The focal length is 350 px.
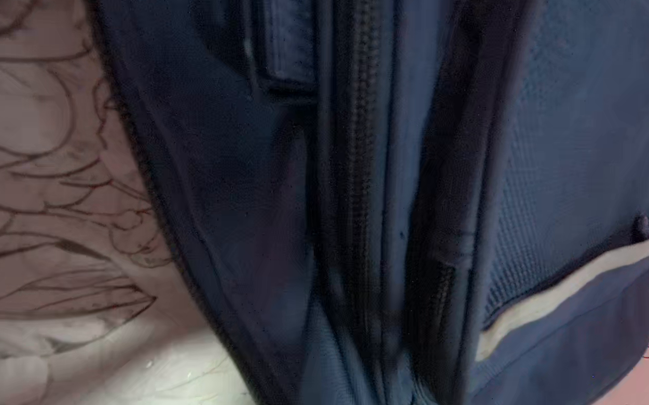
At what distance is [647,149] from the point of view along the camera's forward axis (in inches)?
5.87

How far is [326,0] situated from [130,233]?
0.07 meters

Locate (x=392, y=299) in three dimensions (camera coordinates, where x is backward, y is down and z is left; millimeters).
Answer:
(-85, 23, -17)

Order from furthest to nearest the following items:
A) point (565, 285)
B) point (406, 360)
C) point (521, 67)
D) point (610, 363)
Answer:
1. point (610, 363)
2. point (565, 285)
3. point (406, 360)
4. point (521, 67)

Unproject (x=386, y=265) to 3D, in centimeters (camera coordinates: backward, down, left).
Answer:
(-8.3, 1.5, -1.5)

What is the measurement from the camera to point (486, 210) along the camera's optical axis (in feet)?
0.24

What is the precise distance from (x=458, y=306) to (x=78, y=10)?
0.336 feet

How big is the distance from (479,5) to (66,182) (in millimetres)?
100

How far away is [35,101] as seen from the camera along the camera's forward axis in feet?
0.27

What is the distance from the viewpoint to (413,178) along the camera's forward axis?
0.264ft

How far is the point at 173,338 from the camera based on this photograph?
4.26 inches

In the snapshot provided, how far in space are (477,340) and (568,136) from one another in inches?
2.57

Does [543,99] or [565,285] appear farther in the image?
[565,285]

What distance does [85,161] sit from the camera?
0.09 metres

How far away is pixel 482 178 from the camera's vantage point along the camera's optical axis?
7.4cm

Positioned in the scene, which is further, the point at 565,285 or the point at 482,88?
the point at 565,285

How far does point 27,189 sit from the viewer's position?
0.270 ft

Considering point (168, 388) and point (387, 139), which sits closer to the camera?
point (387, 139)

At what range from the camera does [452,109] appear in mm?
80

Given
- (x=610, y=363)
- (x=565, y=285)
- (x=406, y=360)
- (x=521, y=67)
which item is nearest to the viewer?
(x=521, y=67)

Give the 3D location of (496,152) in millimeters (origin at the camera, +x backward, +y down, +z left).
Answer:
(-72, -10, -37)

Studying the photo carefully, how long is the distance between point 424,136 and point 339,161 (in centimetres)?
2.0

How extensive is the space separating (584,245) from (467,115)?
0.310 feet
